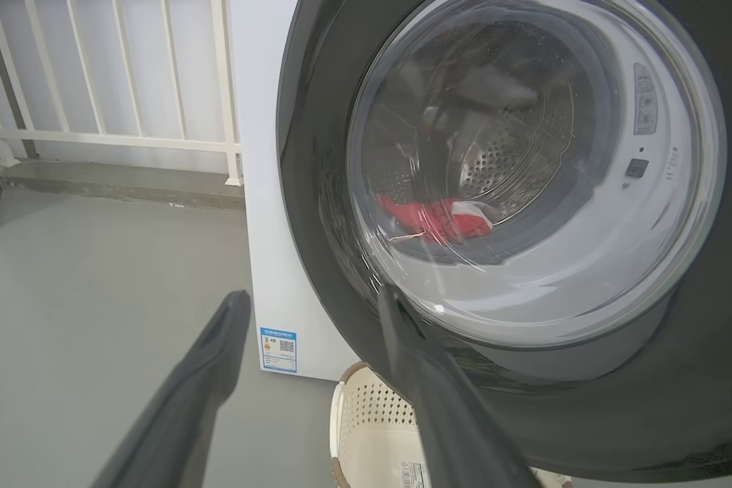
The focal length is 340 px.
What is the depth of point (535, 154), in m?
0.423
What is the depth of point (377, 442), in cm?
50.2
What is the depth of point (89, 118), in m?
1.088
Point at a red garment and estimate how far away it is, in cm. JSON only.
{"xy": [430, 219], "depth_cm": 48.1}
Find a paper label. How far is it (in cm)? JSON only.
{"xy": [277, 339], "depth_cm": 55.5}
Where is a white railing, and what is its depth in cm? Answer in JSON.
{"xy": [3, 134], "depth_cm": 113.1}
